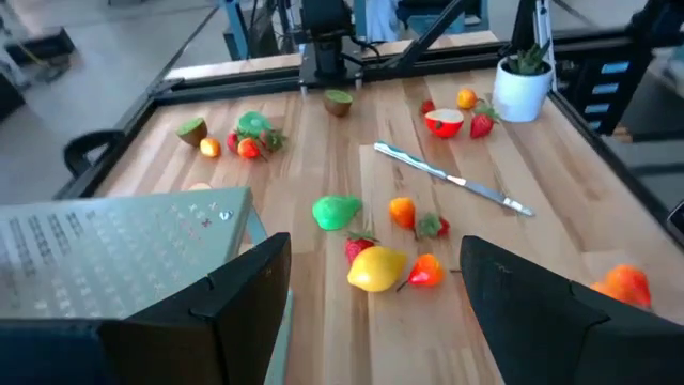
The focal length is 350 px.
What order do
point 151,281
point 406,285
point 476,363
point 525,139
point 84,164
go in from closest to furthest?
point 151,281 < point 476,363 < point 406,285 < point 525,139 < point 84,164

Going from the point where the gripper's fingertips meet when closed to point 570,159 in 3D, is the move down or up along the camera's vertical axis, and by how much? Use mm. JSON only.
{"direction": "up", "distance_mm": 66}

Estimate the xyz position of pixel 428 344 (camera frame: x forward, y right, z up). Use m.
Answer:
(0.307, 0.075, -0.133)

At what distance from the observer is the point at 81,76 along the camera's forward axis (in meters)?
3.34

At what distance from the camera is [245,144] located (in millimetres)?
524

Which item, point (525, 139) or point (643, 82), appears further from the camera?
point (643, 82)

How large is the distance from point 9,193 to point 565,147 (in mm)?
2873

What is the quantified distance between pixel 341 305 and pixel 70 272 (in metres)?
0.22

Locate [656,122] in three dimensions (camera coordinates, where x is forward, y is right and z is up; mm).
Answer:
(1785, 1633, 379)

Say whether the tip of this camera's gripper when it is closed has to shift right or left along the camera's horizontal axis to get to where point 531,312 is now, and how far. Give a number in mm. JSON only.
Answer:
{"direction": "right", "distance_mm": 29}

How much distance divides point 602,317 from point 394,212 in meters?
0.34

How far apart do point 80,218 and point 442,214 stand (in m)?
0.35

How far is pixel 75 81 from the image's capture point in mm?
3281

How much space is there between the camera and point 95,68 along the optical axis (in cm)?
343.6

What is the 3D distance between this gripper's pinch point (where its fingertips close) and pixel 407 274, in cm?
26.6

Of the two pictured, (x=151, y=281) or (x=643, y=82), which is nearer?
(x=151, y=281)

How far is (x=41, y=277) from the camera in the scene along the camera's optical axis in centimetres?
21.9

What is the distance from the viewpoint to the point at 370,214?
1.404ft

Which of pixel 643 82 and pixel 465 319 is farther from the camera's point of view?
pixel 643 82

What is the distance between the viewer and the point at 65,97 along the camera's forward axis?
3.05 m

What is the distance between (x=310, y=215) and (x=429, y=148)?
20.3 cm

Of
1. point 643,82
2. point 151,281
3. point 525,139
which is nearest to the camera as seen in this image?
point 151,281

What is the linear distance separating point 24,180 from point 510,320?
9.759 ft

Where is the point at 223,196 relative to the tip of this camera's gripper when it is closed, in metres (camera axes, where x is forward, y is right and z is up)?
(0.143, -0.098, 0.018)

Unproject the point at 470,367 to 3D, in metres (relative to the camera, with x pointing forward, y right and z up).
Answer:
(0.290, 0.107, -0.145)

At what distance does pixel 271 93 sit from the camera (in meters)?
0.69

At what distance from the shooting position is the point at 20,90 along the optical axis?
3281mm
